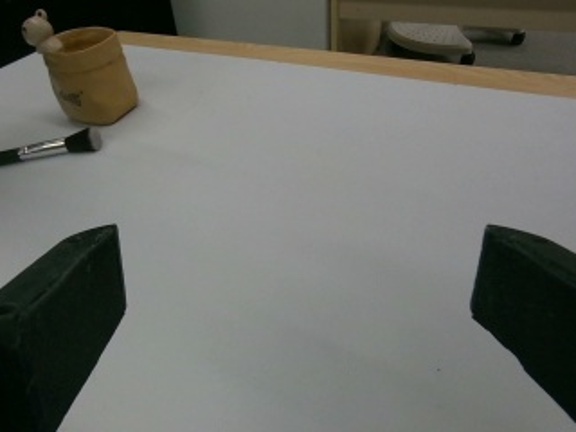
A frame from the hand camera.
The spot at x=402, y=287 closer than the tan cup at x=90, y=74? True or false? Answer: True
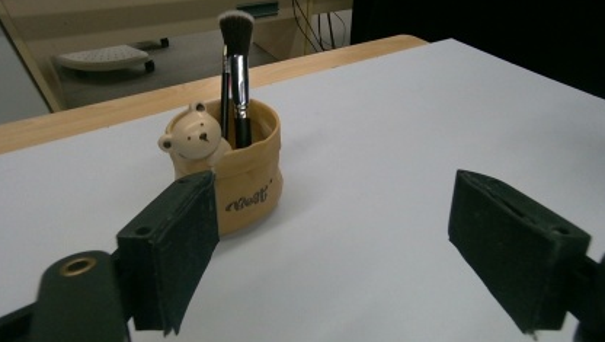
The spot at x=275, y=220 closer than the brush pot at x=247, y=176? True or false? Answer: False
